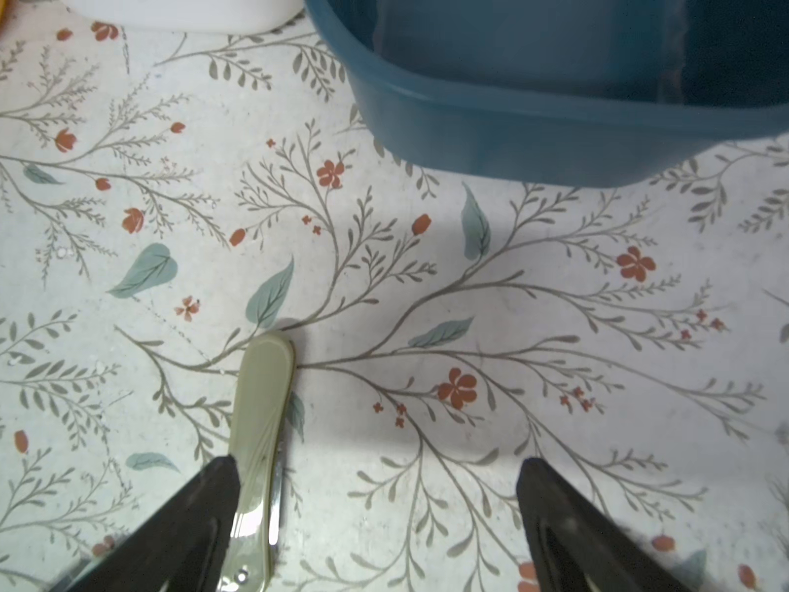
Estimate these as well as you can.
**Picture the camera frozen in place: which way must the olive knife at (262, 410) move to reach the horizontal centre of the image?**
right

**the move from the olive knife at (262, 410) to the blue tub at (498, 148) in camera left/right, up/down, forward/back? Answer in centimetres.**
right: 9.4 centimetres / up: 9.6 centimetres / back: 2.6 centimetres

